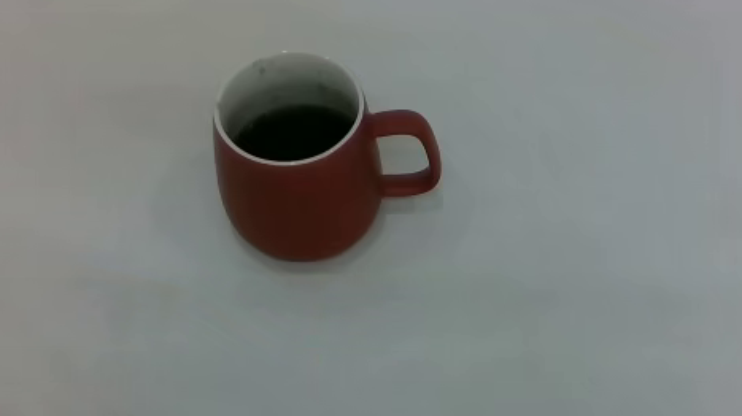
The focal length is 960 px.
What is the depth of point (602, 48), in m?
0.66
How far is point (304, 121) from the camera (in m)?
0.57
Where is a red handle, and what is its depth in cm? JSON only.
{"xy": [386, 123], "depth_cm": 54.8}
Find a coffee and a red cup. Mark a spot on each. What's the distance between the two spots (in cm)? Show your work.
Coffee: at (291, 134), depth ~ 57.5 cm
Red cup: at (302, 210), depth ~ 53.0 cm
Gap across the image ~ 5.3 cm
Depth gap = 57.5 - 53.0 = 4.5 cm
Distance = sqrt(gap across the image**2 + depth gap**2) = sqrt(5.3**2 + 4.5**2) = 7.0 cm
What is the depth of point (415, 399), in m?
0.53
